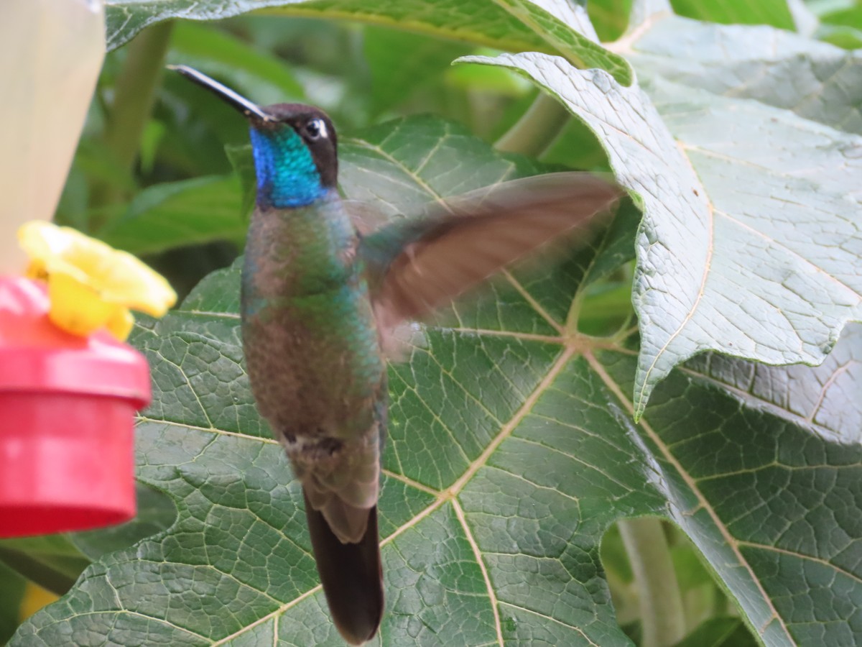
Q1. Guess how far the yellow flower-shaped feeder port at x=90, y=280 is from the lens. (in centimetres)
A1. roughly 26.5 cm

Q2. For this image, is the large green leaf at x=179, y=216 less than 30 cm away from the camera? Answer yes or no.
A2. no

Q3. Of the surface at x=172, y=370 and the plant stem at x=132, y=104, which sits deeper in the scene?
A3. the plant stem at x=132, y=104

Q4. what is distance of the surface at x=414, y=430 to the camera
(in centimetres)
A4. roughly 37.6 cm

Q5. Say the depth of the surface at x=349, y=344. (in centimetres)
A5. roughly 34.5 cm

Q6. Between the plant stem at x=132, y=104 and the large green leaf at x=179, y=216, how far is it, in centimetres?
A6. roughly 4.1 cm

